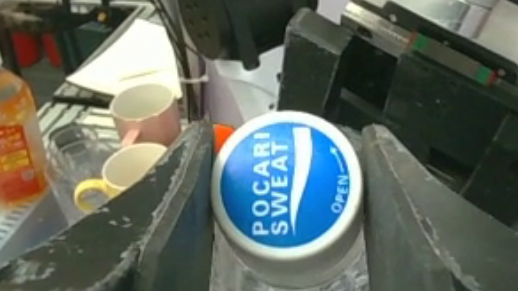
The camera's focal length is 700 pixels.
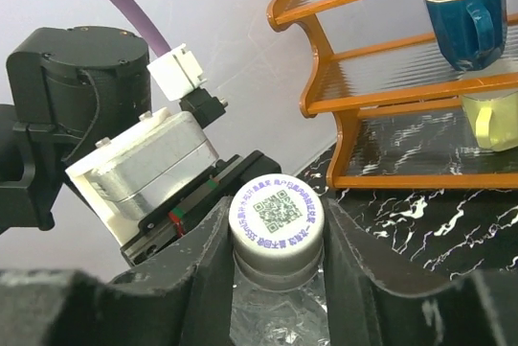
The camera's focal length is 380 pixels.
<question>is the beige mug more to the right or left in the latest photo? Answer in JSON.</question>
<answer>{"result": "right"}</answer>
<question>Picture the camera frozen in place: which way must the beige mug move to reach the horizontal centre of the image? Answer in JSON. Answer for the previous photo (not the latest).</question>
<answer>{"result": "right"}</answer>
